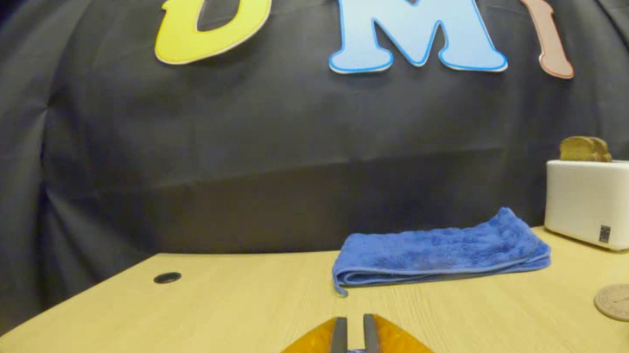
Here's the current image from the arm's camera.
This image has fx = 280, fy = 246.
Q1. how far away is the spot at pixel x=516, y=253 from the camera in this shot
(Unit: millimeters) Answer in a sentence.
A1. Measured from the camera, the spot at pixel x=516, y=253 is 331 millimeters away.

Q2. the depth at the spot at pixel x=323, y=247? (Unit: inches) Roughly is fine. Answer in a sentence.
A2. From where the picture was taken, the spot at pixel x=323, y=247 is about 22 inches away.

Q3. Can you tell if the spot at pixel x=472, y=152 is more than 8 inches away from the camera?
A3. yes

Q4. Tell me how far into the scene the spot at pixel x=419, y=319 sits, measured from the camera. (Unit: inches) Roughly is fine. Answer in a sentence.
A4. Measured from the camera, the spot at pixel x=419, y=319 is 10 inches away.

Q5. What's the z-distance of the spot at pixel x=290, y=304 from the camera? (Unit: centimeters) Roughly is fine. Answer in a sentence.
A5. Measured from the camera, the spot at pixel x=290, y=304 is 34 centimeters away.

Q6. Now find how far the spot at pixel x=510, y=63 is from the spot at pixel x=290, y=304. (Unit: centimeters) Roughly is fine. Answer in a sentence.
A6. Between the spot at pixel x=290, y=304 and the spot at pixel x=510, y=63, the distance is 70 centimeters.

